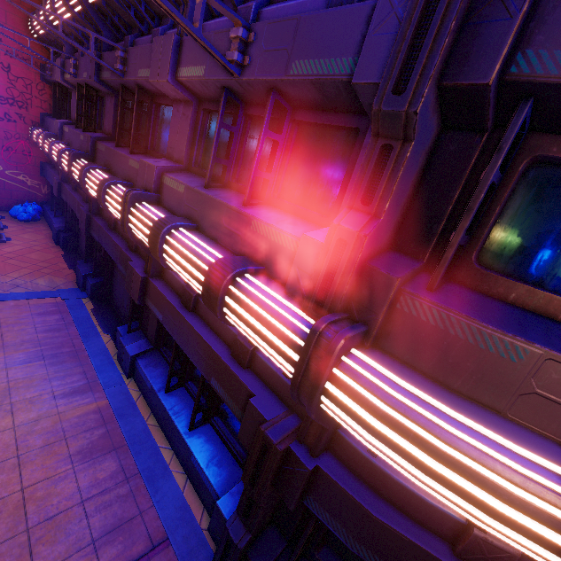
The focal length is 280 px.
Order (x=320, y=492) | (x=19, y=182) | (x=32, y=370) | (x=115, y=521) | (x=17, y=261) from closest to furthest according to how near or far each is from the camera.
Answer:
(x=320, y=492) < (x=115, y=521) < (x=32, y=370) < (x=17, y=261) < (x=19, y=182)

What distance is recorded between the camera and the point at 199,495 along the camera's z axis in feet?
17.7

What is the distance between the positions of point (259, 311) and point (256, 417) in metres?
1.73

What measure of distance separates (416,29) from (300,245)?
6.66 ft

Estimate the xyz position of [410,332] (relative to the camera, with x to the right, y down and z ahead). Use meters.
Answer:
(1.19, 0.48, 2.59)

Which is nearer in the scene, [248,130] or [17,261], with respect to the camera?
[248,130]

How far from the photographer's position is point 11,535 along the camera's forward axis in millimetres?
4235

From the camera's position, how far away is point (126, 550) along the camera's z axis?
14.6 ft

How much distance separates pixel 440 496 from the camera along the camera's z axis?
7.02ft

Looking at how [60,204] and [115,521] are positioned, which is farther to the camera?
[60,204]

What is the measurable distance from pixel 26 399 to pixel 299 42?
8.41 m

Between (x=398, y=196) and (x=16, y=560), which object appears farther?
(x=16, y=560)

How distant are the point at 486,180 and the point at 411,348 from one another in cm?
153

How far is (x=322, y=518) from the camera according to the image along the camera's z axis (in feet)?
11.2

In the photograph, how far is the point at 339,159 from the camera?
3.79 meters

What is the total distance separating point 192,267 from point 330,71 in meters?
2.92

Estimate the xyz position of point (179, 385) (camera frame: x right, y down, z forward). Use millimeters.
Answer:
(-2397, 2482, 6731)

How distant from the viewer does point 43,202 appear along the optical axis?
54.1 feet

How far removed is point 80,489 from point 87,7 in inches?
447

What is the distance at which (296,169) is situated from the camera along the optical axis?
14.1ft

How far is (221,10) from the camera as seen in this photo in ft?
11.8

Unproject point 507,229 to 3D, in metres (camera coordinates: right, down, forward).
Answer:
(2.19, -0.50, 2.74)

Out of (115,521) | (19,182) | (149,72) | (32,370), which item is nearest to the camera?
(115,521)
